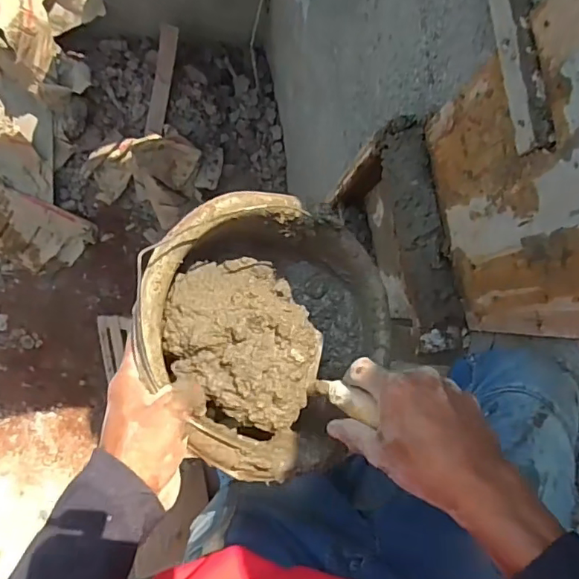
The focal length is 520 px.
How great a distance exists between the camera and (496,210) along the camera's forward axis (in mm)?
623

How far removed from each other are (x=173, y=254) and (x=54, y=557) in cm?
20.9

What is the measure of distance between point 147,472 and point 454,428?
0.203 meters

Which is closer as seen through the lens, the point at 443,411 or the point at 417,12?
the point at 443,411

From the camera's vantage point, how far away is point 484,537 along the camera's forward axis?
0.316 meters

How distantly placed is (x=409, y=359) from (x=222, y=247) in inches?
17.51

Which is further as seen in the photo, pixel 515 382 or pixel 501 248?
pixel 501 248

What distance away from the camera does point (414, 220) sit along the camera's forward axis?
2.624 ft

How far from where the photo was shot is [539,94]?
0.497 m

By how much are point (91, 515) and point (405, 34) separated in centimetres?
83.6

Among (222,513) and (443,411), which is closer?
(443,411)

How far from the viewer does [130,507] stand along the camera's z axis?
0.322 meters

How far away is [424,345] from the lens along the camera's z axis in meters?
0.780

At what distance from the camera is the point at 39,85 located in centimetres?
248.9

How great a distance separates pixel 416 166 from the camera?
79.9cm

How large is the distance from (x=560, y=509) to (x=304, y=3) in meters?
1.770

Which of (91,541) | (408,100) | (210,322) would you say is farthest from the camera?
(408,100)

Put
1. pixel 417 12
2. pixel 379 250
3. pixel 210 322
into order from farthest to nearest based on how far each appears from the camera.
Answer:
pixel 379 250 > pixel 417 12 > pixel 210 322

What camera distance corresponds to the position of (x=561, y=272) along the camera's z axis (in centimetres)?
51.9

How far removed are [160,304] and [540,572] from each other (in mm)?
297

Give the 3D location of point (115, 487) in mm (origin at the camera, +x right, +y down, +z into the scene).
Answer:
(-106, 121, 318)

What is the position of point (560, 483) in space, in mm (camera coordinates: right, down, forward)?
(251, 180, 486)

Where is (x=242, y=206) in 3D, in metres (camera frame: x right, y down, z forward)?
(-0.039, -0.069, 0.434)
